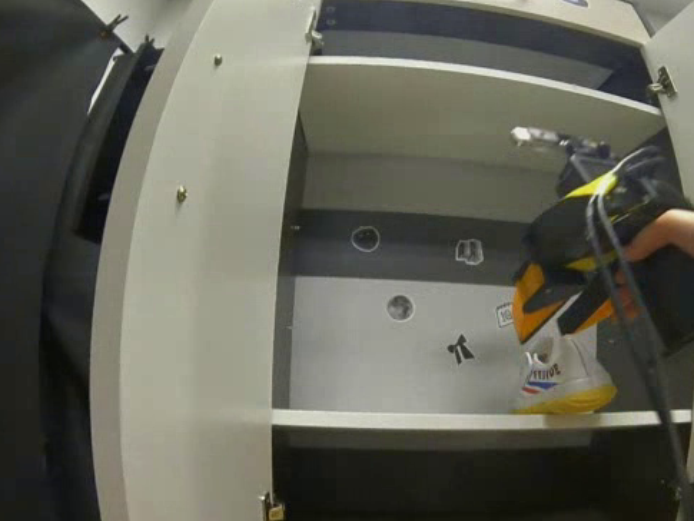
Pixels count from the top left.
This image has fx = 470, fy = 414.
### depth of point x=66, y=122
I need it in millimetres.
The distance from the camera to point x=66, y=122 comes out to 857 mm.

### distance camera point x=43, y=347
I need it in millimetres.
Along the camera's viewing axis, point x=43, y=347 is 762 mm out.

### Which would the camera see as farther away: point x=120, y=341 or point x=660, y=497?
Between point x=120, y=341 and point x=660, y=497, the object deeper in the scene is point x=660, y=497.

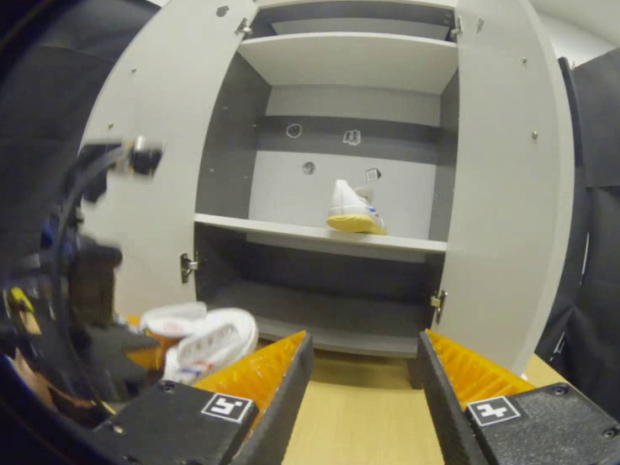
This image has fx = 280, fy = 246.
### depth of point x=461, y=254
I need it in millimetres.
The distance from the camera to point x=461, y=254 comes out to 328 mm.

### distance camera the cabinet at x=347, y=241
I need it in millimetres.
Along the camera's viewing axis, the cabinet at x=347, y=241 is 426 mm out.

### Which would the camera see as farther away: point x=387, y=79 or point x=549, y=347?
Between point x=387, y=79 and point x=549, y=347, the object deeper in the scene is point x=549, y=347.

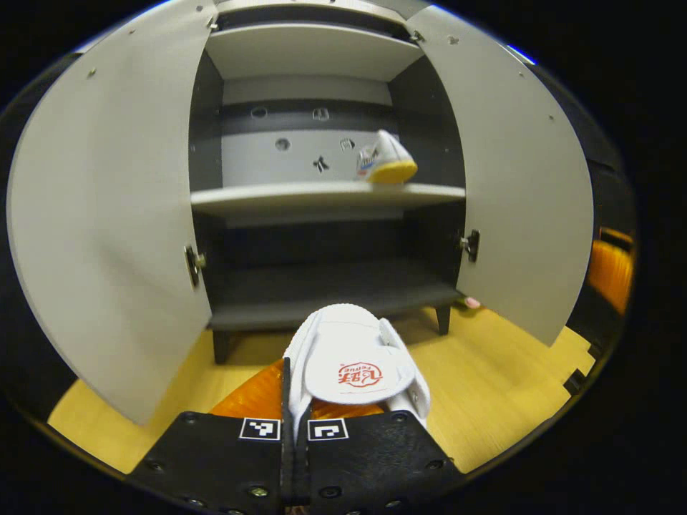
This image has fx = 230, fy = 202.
### depth of point x=166, y=174
I need it in millimetres.
The distance from the camera to point x=166, y=174 comes out to 171 mm.

### distance camera point x=456, y=169
I need it in millimetres.
Along the camera's viewing axis, point x=456, y=169 is 362 mm out.

### Which would the camera see as farther away: the bottom shelf at x=332, y=294 or the shoe cabinet at x=325, y=194?
Between the bottom shelf at x=332, y=294 and the shoe cabinet at x=325, y=194, the object deeper in the scene is the bottom shelf.

